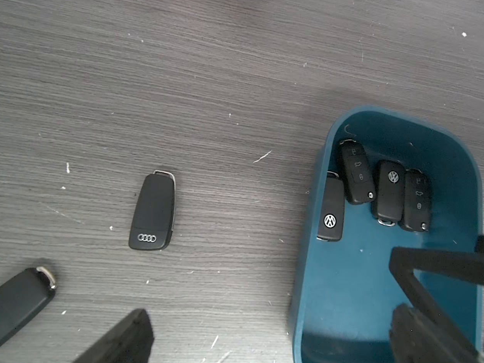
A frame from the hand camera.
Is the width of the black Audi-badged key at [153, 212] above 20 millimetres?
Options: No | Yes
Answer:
Yes
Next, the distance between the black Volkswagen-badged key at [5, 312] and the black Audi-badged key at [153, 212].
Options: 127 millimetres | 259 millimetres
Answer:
127 millimetres
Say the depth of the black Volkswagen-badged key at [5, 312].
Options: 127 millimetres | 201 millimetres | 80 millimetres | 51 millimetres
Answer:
201 millimetres
